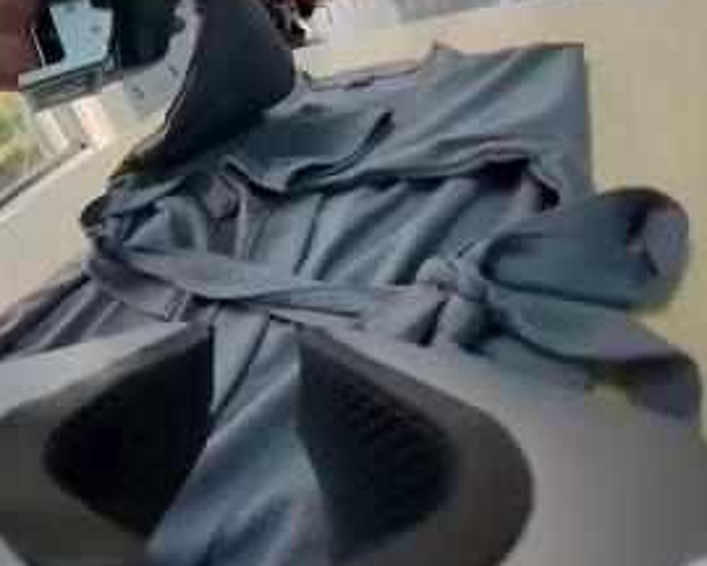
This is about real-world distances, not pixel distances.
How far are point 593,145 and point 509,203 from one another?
0.314ft

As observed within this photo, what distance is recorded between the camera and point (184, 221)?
1.012ft

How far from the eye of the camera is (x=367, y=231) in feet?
0.813

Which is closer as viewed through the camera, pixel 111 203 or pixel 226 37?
pixel 226 37

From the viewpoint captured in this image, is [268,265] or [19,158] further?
[19,158]

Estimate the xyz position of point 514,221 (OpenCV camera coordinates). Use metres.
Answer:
(0.086, -0.029, 0.212)

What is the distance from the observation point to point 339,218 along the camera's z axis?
26.1 cm

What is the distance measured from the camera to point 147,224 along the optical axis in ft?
1.014

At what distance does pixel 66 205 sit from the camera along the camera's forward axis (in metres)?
0.442

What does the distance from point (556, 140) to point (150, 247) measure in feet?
0.977

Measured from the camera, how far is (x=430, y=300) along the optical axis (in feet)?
0.587

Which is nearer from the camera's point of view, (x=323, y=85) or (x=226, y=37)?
(x=226, y=37)

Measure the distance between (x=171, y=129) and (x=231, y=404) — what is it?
0.905ft

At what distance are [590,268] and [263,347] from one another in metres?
0.159

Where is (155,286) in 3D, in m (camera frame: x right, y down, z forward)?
(-0.135, 0.009, 0.260)

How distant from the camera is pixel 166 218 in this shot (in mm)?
310

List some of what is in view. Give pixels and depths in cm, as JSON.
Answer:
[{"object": "robe", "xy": [409, 169], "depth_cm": 25.8}]

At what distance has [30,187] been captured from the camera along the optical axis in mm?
1777
